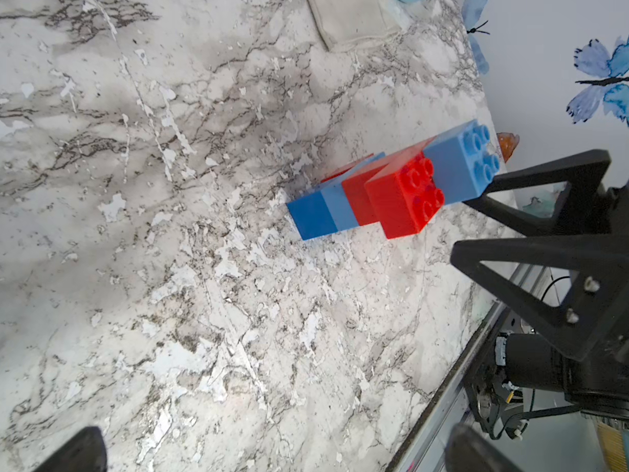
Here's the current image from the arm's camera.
Input: Is the small blue brick near column 464, row 166 more than 1.5 cm wide, edge to edge?
1. Yes
2. No
Output: 1.
Input: Give the depth of the small blue brick near column 464, row 166 relative to the camera.
1. 16.4 cm
2. 69.1 cm
3. 33.7 cm
4. 141.9 cm
Output: 1.
